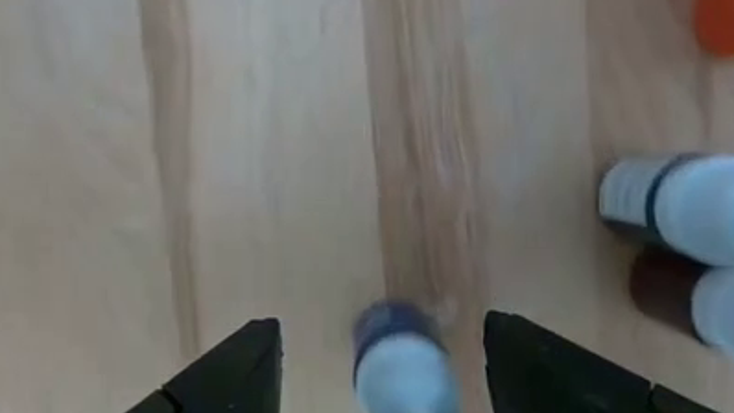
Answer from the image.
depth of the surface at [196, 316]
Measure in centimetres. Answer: 13.1 cm
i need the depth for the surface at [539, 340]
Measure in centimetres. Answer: 9.2 cm
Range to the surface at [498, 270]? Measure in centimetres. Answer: 13.4 cm
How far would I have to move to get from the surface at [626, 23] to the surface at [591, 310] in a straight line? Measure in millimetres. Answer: 62 mm
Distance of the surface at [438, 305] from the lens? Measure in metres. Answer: 0.134 m
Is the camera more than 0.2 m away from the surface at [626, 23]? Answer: no
